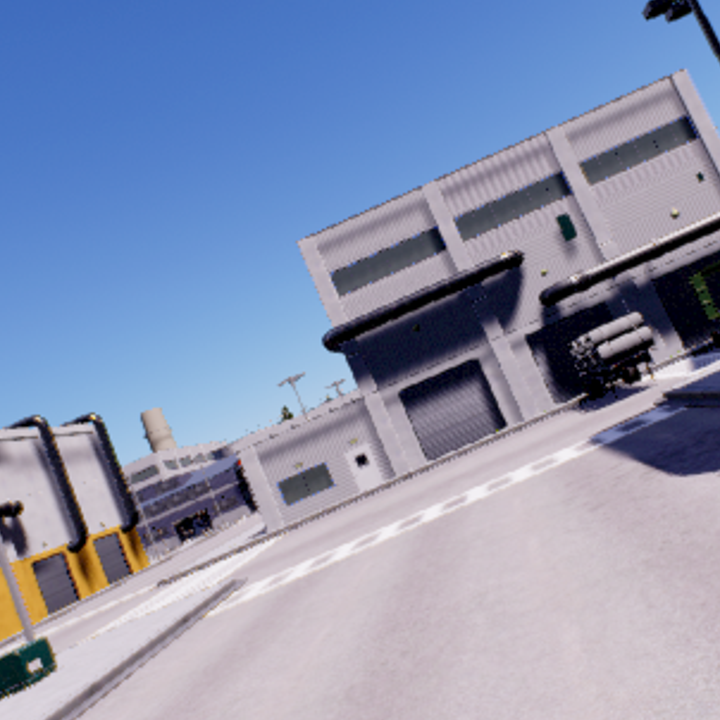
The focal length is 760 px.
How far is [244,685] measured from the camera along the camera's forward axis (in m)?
11.8

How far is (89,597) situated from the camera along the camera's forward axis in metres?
66.3

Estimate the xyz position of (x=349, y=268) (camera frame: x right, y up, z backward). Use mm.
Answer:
(-403, 5546, -45313)

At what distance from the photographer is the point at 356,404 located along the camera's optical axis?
44.7 metres

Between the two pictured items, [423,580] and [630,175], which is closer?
[423,580]

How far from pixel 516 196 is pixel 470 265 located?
4966mm

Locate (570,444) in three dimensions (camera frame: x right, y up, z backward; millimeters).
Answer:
(6733, -2616, -23602)

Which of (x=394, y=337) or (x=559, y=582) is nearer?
(x=559, y=582)

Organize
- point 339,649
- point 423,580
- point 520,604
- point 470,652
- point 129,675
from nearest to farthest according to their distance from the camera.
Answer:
point 470,652, point 520,604, point 339,649, point 423,580, point 129,675

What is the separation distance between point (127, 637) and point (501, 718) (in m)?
18.7

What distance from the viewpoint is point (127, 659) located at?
18442 millimetres

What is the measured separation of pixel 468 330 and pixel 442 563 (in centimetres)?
3073

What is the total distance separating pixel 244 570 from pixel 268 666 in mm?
18747

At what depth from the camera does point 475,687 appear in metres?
7.36

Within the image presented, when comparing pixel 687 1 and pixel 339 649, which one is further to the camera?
pixel 687 1

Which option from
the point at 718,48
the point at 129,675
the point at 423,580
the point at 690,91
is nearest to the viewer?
the point at 423,580

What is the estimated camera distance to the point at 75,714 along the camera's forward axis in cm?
1548

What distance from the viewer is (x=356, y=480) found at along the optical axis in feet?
146

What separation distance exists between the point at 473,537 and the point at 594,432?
10.2m

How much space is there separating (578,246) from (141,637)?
105 ft

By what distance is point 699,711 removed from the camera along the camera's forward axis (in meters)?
5.05

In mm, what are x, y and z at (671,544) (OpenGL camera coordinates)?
(3738, -2182, -8889)

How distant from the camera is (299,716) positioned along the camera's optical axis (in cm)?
904
